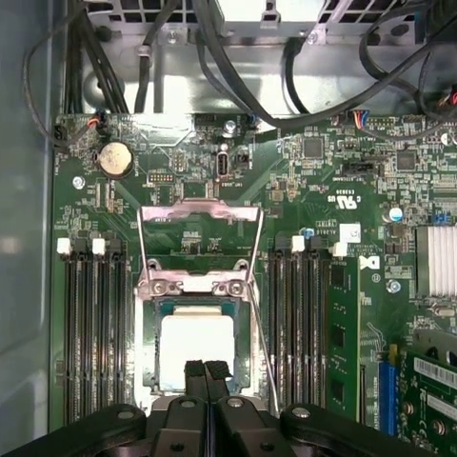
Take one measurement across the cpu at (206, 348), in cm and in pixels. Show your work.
Real size ~ 4.5 cm
Endpoints: (159, 348), (234, 348)
Size in pixels = 234 - 159 = 75 px
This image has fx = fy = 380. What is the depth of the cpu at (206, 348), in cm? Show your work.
Depth = focal length * real size / size in pixels = 380 * 4.5 / 75 = 22.8 cm
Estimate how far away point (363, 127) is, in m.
0.220
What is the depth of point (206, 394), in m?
0.128
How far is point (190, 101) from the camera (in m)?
0.253
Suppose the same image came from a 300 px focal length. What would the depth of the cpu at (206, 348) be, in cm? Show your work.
Depth = focal length * real size / size in pixels = 300 * 4.5 / 75 = 18.0 cm
